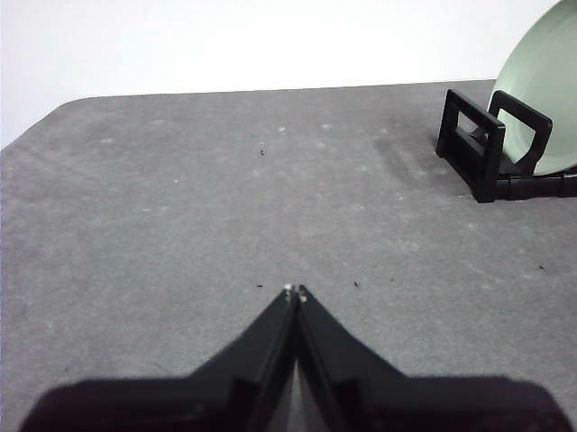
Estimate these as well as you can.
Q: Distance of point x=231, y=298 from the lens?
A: 29.6 centimeters
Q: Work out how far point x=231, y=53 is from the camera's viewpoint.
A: 69.8 centimeters
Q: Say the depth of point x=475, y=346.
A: 25.8 centimeters
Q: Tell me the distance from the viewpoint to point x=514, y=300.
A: 29.0 centimeters
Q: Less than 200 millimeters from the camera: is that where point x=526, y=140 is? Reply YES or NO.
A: NO
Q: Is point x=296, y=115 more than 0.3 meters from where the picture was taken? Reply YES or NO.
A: YES
